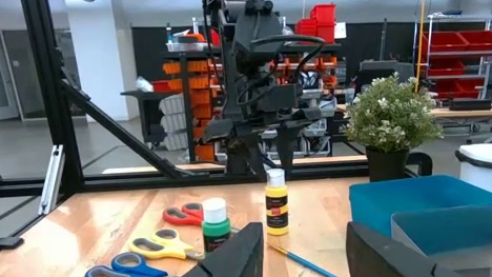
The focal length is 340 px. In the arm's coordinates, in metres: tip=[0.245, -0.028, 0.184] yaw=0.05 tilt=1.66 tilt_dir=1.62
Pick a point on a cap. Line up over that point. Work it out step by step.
Cap: at (213, 205)
Spot straight below the gripper: below the picture
Gap right in the picture ≈ -0.080 m
Gap up in the picture ≈ 0.269 m
Picture right, in the arm's axes = (cos(yaw), sin(yaw)) = (cos(0.05), sin(0.05)) = (0.999, 0.050)
Picture up, in the arm's axes = (-sin(yaw), cos(yaw)) = (-0.050, 0.999)
Move = gap right × picture right + gap up × picture up = -0.080 × (0.999, 0.050) + 0.269 × (-0.050, 0.999) = (-0.093, 0.265) m
Goal = tip + move = (0.245, -0.028) + (-0.093, 0.265) = (0.152, 0.237) m
Distance to move = √((-0.093)² + 0.265²) = 0.281 m
Lined up already (within 0.02 m)? 0.281 ≥ 0.02, so no
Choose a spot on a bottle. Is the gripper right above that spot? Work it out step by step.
Bottle: at (277, 190)
Spot straight below the gripper: below the picture
Gap right in the picture ≈ -0.006 m
Gap up in the picture ≈ 0.384 m
Picture right, in the arm's axes = (cos(yaw), sin(yaw)) = (cos(0.05), sin(0.05)) = (0.999, 0.050)
Picture up, in the arm's axes = (-sin(yaw), cos(yaw)) = (-0.050, 0.999)
Move = gap right × picture right + gap up × picture up = -0.006 × (0.999, 0.050) + 0.384 × (-0.050, 0.999) = (-0.025, 0.383) m
Goal = tip + move = (0.245, -0.028) + (-0.025, 0.383) = (0.220, 0.355) m
Distance to move = √((-0.025)² + 0.383²) = 0.384 m
Lined up (within 0.02 m)? 0.384 ≥ 0.02, so no
